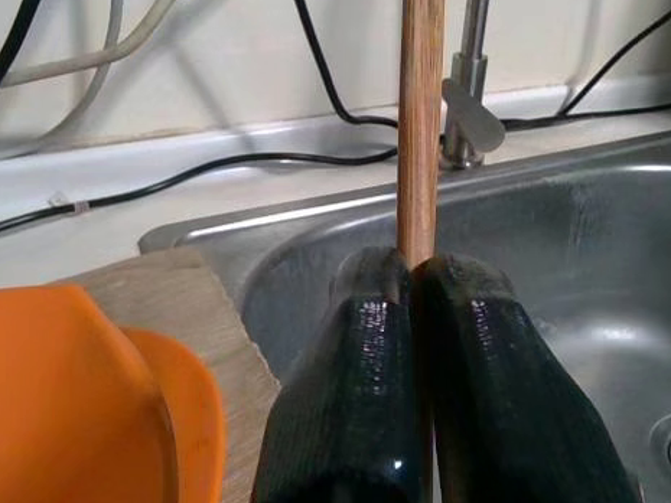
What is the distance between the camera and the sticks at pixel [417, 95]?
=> 0.121 m, roughly.
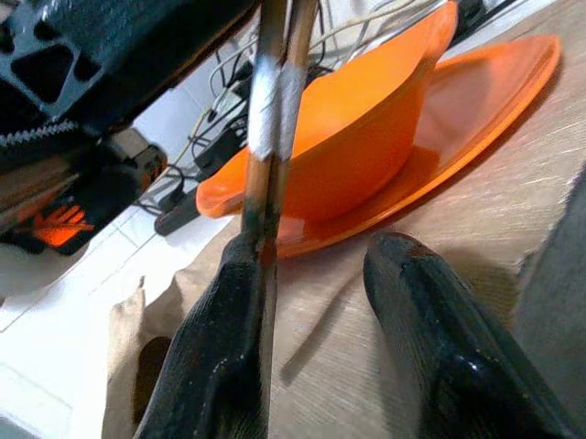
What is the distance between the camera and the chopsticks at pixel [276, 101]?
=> 0.094 m, roughly.
